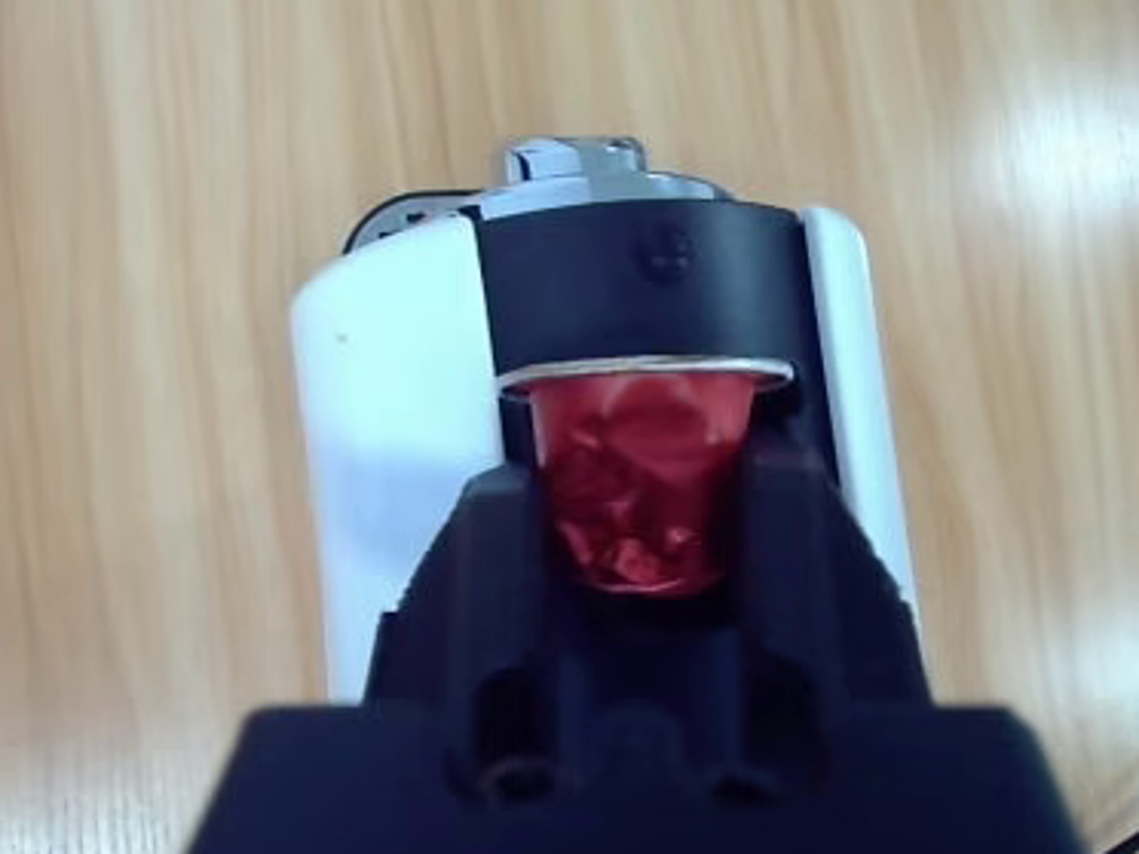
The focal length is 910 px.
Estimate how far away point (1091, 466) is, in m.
0.407
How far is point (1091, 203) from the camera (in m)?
0.414
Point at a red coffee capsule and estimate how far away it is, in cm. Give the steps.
Position in the image: (635, 488)
Edge pixels: (650, 365), (650, 598)
Apparent size = 598 − 365 = 233 px
Actual size ≈ 3.0 cm
Depth = focal length × actual size ÷ apparent size = 910 × 3.0 ÷ 233 = 11.7 cm
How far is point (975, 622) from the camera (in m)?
0.387
